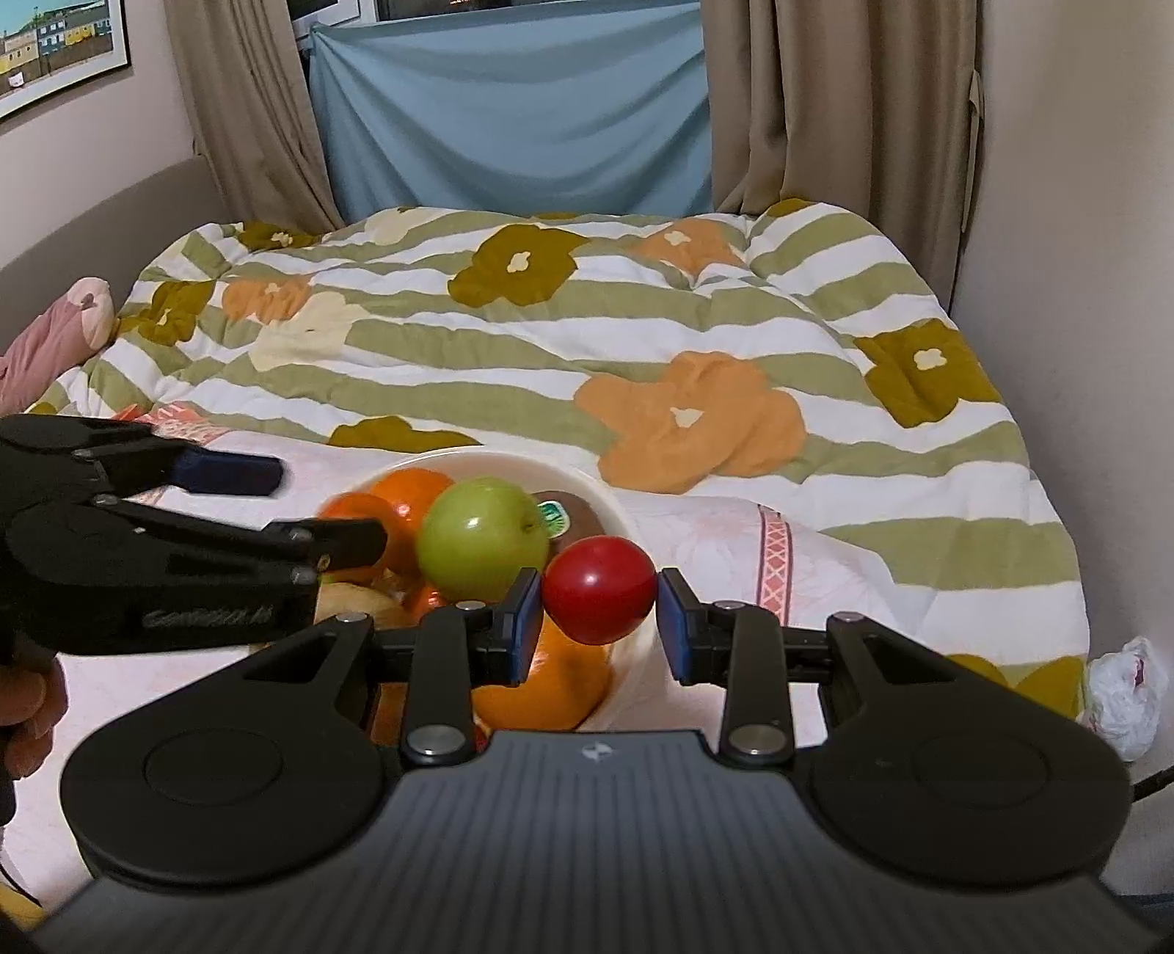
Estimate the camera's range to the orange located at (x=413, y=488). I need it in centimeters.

Approximately 26.2 centimeters.

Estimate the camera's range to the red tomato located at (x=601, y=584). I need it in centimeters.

Approximately 13.4 centimeters.

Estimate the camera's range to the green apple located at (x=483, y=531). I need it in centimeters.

Approximately 20.8 centimeters.

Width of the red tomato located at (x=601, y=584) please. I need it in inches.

Probably around 1.2 inches.

